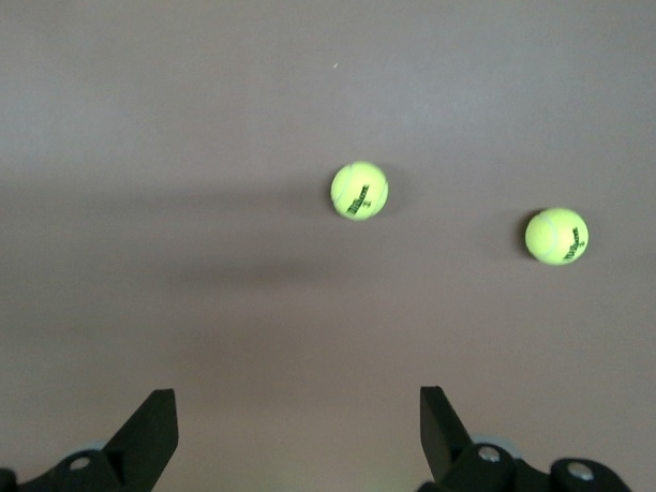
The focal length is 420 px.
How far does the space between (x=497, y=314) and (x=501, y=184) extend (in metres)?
0.178

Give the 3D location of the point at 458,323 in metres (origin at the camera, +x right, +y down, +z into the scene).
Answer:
(0.180, 0.107, 0.575)

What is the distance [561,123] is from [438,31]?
0.187m

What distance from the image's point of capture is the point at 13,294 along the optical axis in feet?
1.984

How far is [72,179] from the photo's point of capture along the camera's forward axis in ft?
1.829

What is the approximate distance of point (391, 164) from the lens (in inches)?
20.83

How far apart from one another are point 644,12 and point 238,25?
1.540 ft

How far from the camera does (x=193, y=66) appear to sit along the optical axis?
20.20 inches

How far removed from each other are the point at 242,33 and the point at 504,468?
0.529m

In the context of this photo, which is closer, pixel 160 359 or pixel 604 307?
pixel 604 307

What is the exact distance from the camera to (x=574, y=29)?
477mm

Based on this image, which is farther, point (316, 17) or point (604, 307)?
point (604, 307)

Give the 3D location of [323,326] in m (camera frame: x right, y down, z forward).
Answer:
(-0.007, 0.114, 0.589)

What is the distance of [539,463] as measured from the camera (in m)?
0.623

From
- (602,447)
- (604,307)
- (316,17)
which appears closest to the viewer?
(316,17)

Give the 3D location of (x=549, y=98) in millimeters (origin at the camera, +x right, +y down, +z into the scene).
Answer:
(268, -179, 497)

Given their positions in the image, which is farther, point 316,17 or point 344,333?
point 344,333

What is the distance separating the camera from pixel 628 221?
1.730ft

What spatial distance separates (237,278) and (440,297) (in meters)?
0.281

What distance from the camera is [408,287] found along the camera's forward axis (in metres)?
0.567

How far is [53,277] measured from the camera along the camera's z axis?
595mm

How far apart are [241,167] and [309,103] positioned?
0.120 meters

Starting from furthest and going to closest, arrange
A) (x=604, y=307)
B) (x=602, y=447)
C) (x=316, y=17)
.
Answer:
(x=602, y=447) → (x=604, y=307) → (x=316, y=17)
